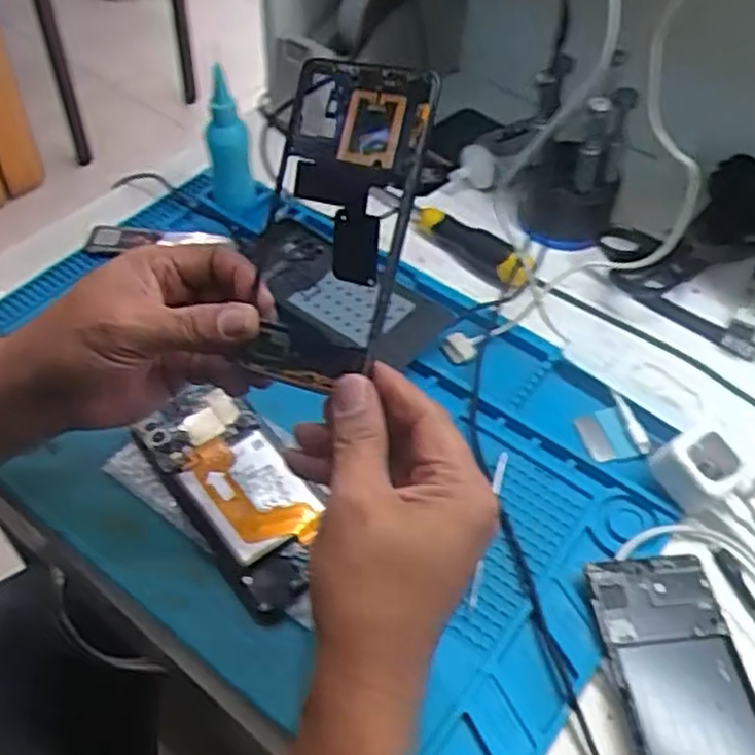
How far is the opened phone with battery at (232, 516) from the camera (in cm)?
49.9
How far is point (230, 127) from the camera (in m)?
0.65
